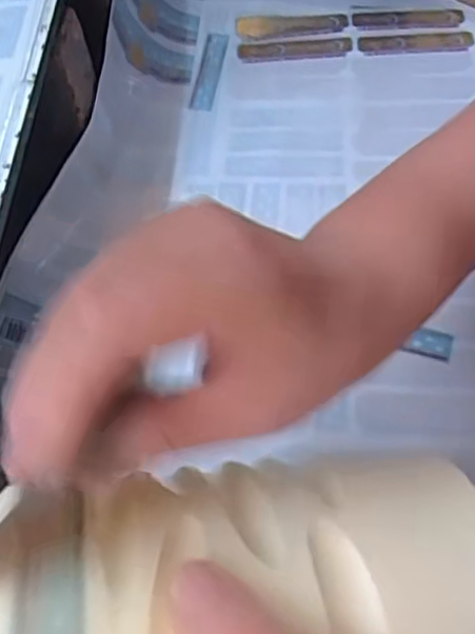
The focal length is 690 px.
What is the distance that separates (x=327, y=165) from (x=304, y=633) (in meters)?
0.334

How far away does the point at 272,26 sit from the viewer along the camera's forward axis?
0.545 m

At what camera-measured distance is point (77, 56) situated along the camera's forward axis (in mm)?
421

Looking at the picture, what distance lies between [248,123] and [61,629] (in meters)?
0.379

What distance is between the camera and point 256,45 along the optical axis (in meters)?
0.539

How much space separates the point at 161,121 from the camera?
0.515 meters

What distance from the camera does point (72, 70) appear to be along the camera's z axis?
41.4cm

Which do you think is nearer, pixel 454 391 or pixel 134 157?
pixel 454 391

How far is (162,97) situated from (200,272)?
14.70 inches

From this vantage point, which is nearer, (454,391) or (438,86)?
(454,391)

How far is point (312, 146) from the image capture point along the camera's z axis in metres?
0.486

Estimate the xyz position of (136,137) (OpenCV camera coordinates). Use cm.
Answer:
(-7.3, -13.1, 50.1)

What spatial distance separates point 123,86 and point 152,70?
0.112ft

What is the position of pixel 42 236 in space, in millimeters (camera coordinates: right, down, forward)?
(-119, -51, 436)

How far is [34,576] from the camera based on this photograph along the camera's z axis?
0.212 m

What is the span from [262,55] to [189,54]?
59 millimetres

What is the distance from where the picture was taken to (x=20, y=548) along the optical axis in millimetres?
215

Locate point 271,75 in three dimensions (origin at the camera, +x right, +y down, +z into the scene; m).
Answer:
(0.026, -0.191, 0.531)

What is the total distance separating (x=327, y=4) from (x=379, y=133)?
14.7cm

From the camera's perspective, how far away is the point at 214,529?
0.750ft
